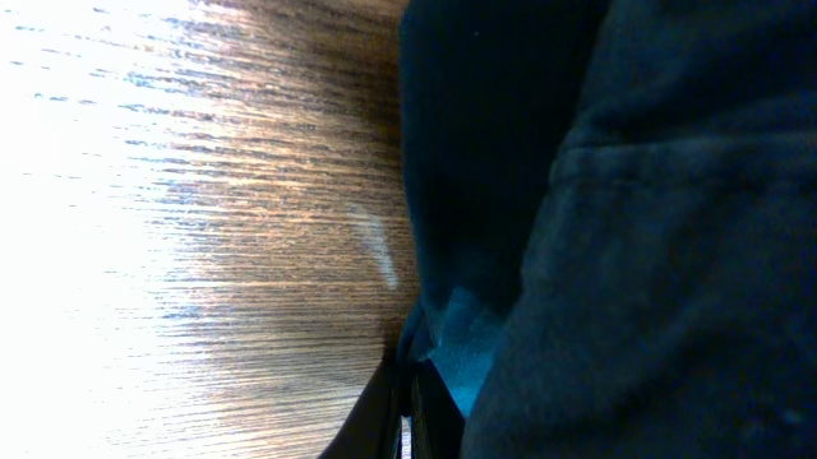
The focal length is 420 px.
State the distance between the gripper fingertips and the navy cloth at pixel (610, 119). Round it.

about 3 inches

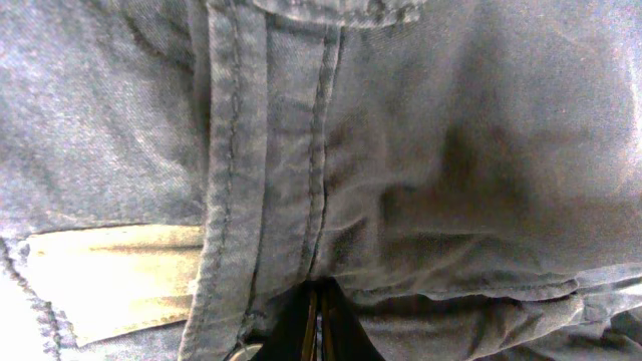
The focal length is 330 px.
State the distance between the gripper fingertips and the fabric at pixel (388, 143). Round it.

about 2 inches

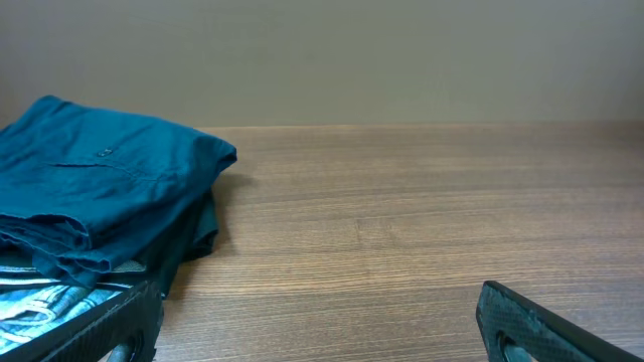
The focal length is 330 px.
State the distance between the gripper fingertips and the fabric at pixel (36, 310). Round it.

about 10 inches

